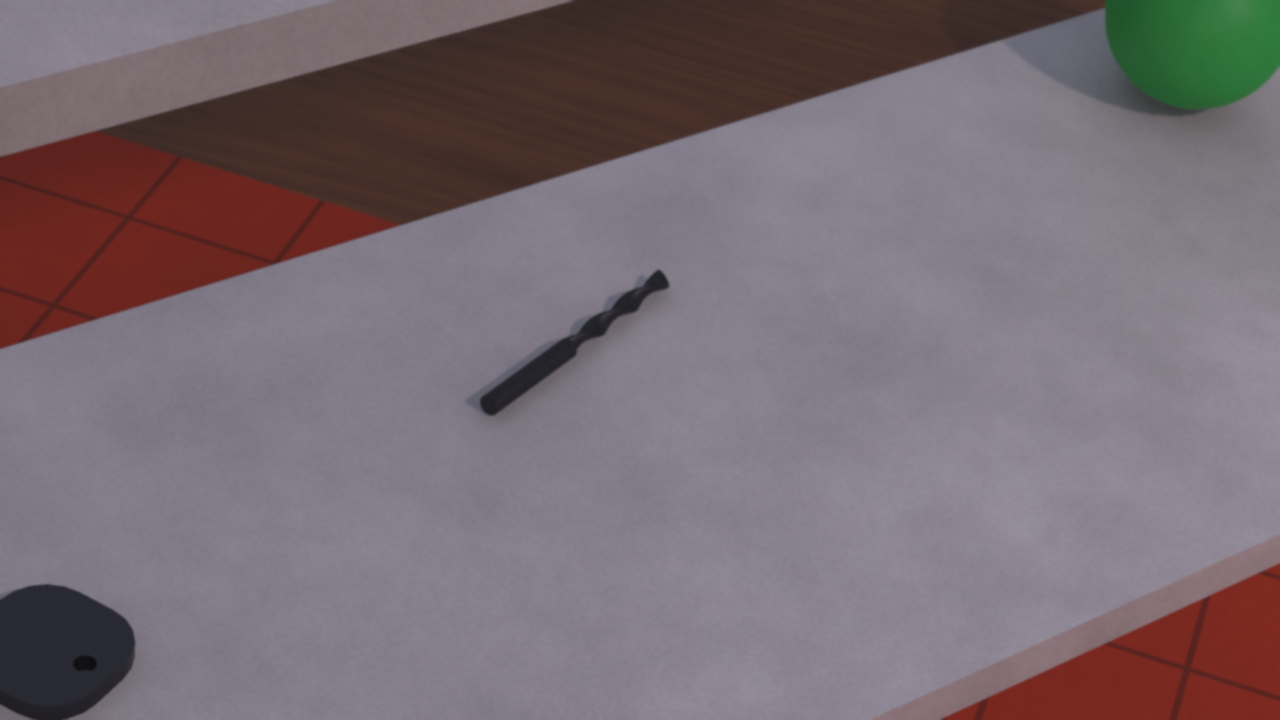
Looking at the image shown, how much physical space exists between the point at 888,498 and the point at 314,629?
0.115 meters

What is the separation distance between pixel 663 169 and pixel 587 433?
91 millimetres

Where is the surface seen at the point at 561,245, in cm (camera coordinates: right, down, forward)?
(-1.6, -2.4, 60.8)

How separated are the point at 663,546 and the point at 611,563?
1.1cm

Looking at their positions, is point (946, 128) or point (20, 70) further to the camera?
point (946, 128)

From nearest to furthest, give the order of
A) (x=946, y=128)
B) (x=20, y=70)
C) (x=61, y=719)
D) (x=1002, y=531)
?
(x=20, y=70) → (x=61, y=719) → (x=1002, y=531) → (x=946, y=128)

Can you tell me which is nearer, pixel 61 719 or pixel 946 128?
pixel 61 719

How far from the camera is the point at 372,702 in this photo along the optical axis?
501 mm

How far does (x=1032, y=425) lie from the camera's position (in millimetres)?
581

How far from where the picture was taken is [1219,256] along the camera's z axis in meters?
0.634

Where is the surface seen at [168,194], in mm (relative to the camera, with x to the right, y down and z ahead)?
(-99, -35, 620)

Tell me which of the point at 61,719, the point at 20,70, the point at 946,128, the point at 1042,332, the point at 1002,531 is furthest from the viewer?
the point at 946,128

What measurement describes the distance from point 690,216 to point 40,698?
19.3cm

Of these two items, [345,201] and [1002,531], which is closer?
[1002,531]

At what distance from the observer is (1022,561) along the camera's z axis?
550 millimetres

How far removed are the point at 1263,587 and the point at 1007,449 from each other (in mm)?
55

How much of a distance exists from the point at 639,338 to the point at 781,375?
29 mm

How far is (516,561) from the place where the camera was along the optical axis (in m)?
0.533

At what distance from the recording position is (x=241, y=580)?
1.706 feet

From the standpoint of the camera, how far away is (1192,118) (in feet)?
2.214

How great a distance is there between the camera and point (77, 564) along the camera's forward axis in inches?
20.40

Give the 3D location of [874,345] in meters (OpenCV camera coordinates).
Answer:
(0.047, -0.003, 0.595)

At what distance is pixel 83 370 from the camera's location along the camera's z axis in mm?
559
